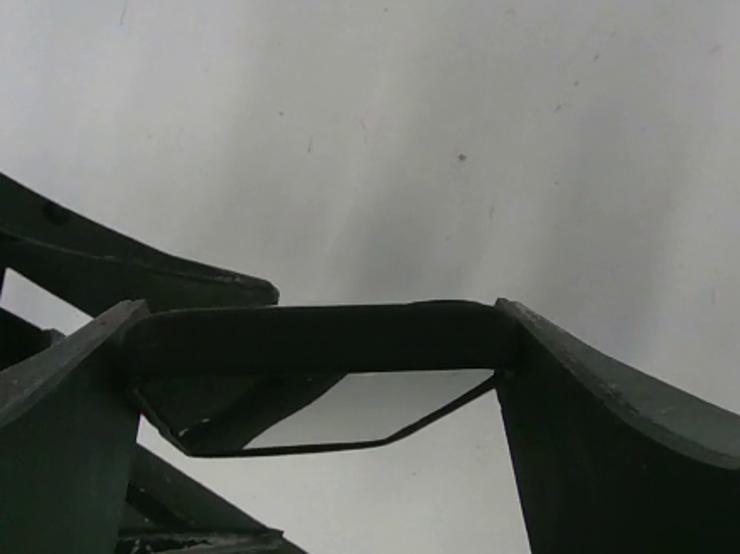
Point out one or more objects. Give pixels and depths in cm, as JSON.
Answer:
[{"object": "phone", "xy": [337, 335], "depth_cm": 12.0}]

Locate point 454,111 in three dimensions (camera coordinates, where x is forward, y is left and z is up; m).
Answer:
(0.378, -0.048, 0.095)

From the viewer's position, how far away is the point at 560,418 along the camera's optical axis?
10.6 centimetres

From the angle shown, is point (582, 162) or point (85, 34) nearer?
point (582, 162)

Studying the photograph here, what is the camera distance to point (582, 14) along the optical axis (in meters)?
0.348

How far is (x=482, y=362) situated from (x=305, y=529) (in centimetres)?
31.5

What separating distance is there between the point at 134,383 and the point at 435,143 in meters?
0.289

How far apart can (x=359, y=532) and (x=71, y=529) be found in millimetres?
307

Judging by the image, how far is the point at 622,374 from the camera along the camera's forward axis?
101 mm

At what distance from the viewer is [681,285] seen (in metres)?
0.316

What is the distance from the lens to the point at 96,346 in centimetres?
11.0

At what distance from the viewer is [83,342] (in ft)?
0.369

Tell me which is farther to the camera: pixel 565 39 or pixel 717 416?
pixel 565 39

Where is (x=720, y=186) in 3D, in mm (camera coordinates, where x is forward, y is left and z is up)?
(311, -162, 42)

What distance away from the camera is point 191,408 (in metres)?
0.136

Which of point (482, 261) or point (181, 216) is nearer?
point (482, 261)

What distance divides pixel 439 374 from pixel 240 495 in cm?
34.0

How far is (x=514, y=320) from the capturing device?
129 mm
